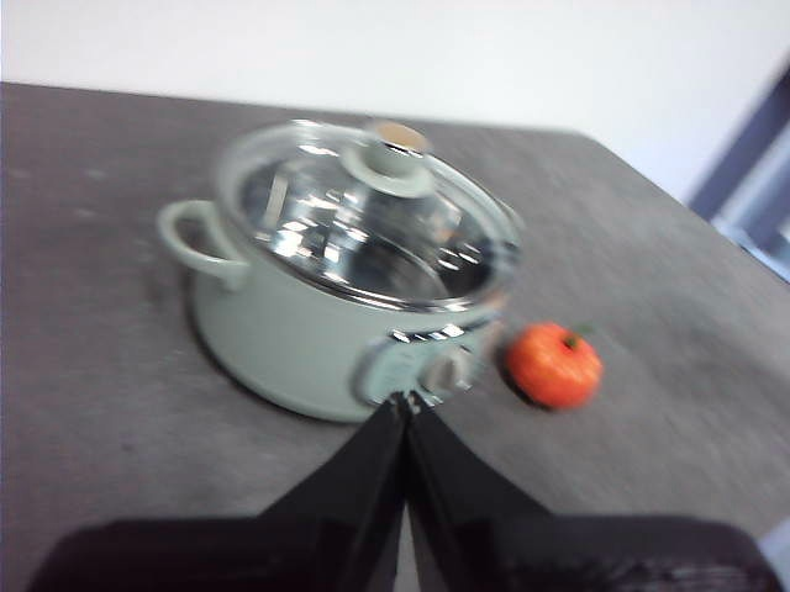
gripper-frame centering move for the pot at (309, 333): left 2.4 inches and down 3.0 inches
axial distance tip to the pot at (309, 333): 8.4 inches
